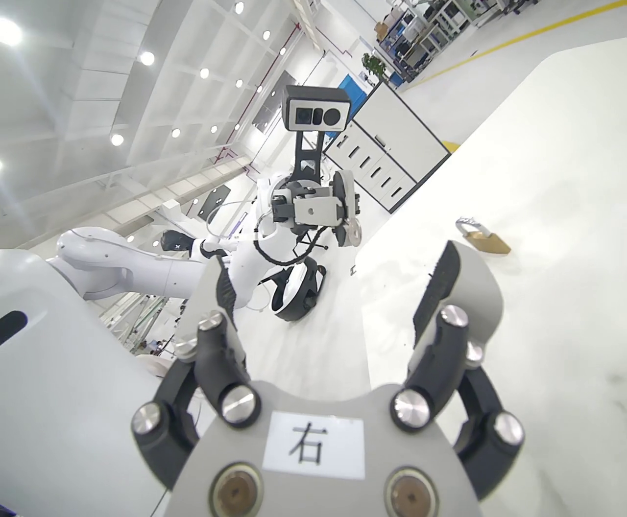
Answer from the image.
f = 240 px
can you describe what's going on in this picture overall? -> it's a tilted view from a robot's wrist, with two grey and black gripper fingers reaching over a white table that has a small padlock on it. another gripper and white robot arm parts are visible on the left and in the middle. behind them is a bright white indoor space with ceiling lights, a white cabinet and some cluttered workbenches.
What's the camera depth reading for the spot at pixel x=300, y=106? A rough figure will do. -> 221 mm
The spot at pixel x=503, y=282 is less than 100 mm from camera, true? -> No
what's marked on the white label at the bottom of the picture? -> the character 右, in black
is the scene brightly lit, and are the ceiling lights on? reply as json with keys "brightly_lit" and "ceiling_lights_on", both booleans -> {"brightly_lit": true, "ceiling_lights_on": true}
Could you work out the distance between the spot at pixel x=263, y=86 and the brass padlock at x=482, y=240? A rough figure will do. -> 6153 mm
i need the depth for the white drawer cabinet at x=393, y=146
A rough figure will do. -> 1751 mm
